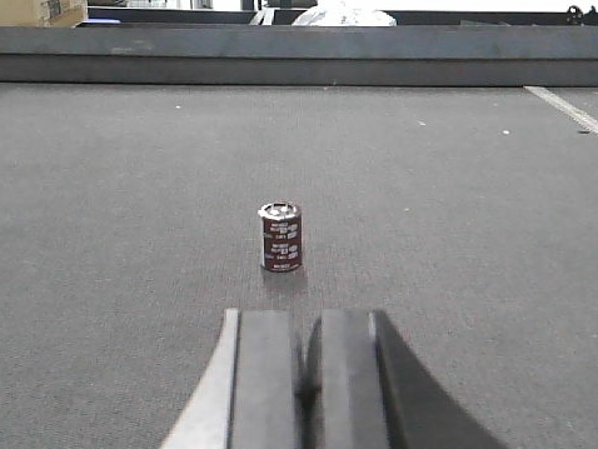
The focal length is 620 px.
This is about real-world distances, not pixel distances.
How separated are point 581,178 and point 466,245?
19.6cm

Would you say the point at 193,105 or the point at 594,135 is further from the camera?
the point at 193,105

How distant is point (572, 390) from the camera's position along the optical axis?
0.342 m

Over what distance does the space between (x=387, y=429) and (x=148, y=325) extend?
1.063 feet

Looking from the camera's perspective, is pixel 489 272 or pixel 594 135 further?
pixel 594 135

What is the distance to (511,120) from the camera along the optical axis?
75.3 centimetres

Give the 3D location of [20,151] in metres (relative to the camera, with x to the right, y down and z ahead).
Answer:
(-0.290, -0.076, 0.647)

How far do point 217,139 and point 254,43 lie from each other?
0.255m

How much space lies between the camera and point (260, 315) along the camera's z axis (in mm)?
108

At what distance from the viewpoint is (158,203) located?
54.3cm

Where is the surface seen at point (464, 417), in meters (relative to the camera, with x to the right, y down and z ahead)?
(0.023, 0.027, 0.087)

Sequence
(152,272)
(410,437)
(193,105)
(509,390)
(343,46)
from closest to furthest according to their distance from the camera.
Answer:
(410,437) < (509,390) < (152,272) < (193,105) < (343,46)

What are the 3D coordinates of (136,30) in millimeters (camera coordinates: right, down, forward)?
(-247, -296, 929)

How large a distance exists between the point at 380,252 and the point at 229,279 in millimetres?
117

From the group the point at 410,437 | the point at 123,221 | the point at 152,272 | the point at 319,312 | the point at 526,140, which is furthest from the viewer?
the point at 526,140

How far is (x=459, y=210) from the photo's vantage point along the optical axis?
53.4 centimetres

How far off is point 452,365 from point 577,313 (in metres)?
0.105

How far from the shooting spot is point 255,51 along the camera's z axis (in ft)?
2.896

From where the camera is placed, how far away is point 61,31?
0.868 meters

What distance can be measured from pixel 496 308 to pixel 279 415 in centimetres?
34.8

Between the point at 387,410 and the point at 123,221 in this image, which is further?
the point at 123,221

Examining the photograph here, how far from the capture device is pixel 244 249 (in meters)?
0.473

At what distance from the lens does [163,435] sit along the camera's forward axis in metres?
0.318
